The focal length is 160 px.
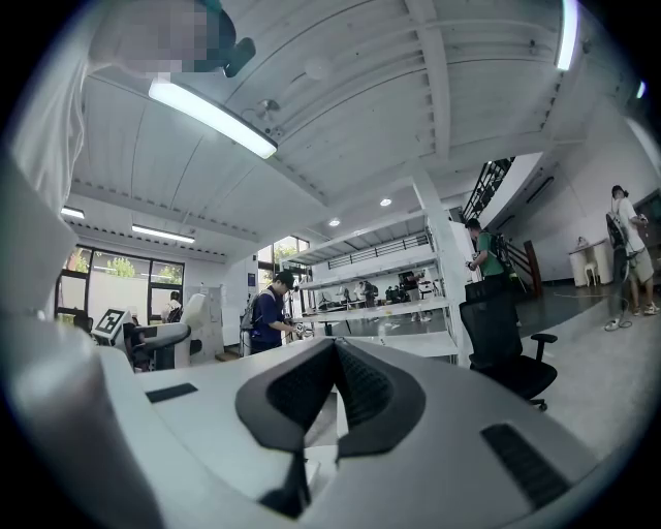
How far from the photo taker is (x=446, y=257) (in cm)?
146.9

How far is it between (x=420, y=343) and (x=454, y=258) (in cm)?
97.4

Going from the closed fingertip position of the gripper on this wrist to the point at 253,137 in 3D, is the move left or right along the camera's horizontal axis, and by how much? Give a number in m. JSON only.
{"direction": "left", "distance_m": 0.659}

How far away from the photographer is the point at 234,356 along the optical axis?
2.955 meters

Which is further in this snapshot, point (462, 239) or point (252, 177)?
point (462, 239)

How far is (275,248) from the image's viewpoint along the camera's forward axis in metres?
6.014

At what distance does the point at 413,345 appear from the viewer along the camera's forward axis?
1.383 metres

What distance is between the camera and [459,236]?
3210 mm

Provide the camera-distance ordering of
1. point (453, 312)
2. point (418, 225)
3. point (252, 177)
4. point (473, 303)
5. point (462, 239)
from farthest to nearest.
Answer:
point (462, 239), point (252, 177), point (418, 225), point (453, 312), point (473, 303)

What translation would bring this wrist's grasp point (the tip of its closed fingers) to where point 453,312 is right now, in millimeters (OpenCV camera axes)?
(1204, 440, 1159)

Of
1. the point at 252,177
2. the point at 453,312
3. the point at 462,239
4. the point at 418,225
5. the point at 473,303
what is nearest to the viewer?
the point at 473,303

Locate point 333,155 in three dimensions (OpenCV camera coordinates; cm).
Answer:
(1.5, -137.4, 177.8)

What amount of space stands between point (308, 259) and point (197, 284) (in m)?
3.538

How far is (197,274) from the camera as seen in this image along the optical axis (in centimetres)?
355.2

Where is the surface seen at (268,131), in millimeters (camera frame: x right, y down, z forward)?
(-678, -1389, 1304)

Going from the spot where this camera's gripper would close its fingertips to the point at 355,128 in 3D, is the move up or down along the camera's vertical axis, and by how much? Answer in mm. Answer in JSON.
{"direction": "up", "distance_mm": 1551}

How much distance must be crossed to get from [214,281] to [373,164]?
15.953 ft

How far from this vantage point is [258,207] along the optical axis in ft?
8.355

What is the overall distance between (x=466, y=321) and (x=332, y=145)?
2.271 metres

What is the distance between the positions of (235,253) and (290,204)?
9.245ft

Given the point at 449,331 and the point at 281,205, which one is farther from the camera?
the point at 281,205

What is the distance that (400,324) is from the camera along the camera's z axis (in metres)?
4.109

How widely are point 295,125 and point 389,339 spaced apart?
2651 mm

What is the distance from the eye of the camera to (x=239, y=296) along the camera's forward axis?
441.6 cm

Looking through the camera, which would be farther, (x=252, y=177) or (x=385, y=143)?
(x=252, y=177)

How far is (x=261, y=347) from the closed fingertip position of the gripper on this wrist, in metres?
1.858

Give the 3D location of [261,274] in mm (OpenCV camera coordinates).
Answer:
(-2536, 433, 5361)
